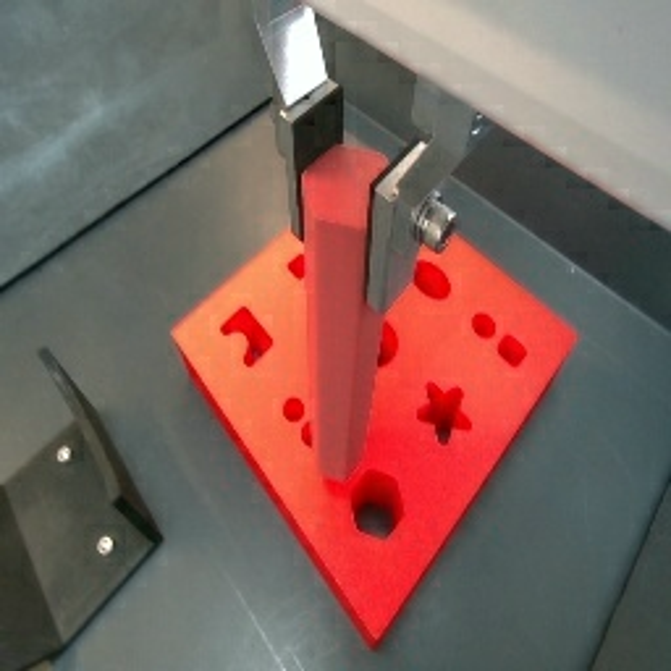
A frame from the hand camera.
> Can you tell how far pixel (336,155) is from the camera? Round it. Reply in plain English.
Looks like 14 cm.
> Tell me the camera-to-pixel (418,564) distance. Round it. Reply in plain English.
Pixel (418,564) sits about 24 cm away.
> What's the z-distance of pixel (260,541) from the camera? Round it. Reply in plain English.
About 30 cm.
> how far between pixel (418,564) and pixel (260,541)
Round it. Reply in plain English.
Approximately 12 cm.
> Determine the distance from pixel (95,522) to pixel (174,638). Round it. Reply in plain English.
Just about 9 cm.
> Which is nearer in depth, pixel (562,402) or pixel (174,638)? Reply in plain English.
Looks like pixel (174,638).
